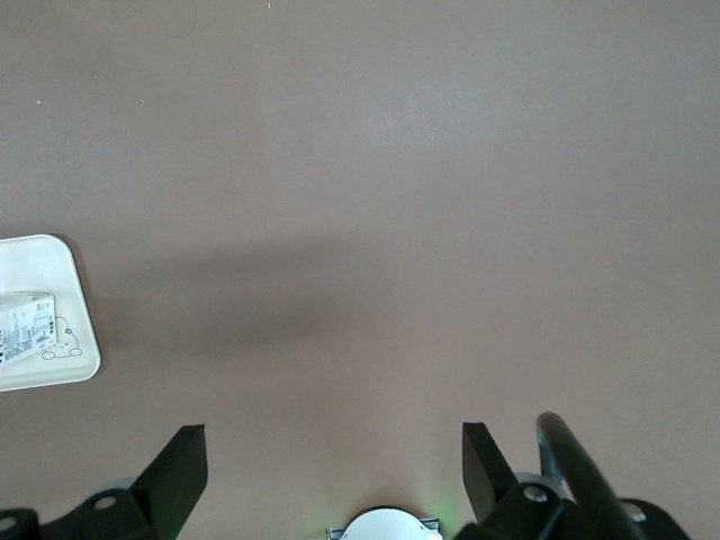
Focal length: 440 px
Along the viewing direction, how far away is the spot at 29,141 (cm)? 57.6
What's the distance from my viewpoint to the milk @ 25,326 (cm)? 57.0
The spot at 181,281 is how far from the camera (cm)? 62.0
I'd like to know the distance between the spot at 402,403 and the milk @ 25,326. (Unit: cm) 53.2
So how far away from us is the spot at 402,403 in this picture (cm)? 66.6
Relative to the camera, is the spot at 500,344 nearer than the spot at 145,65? No
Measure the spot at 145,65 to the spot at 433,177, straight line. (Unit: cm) 40.3
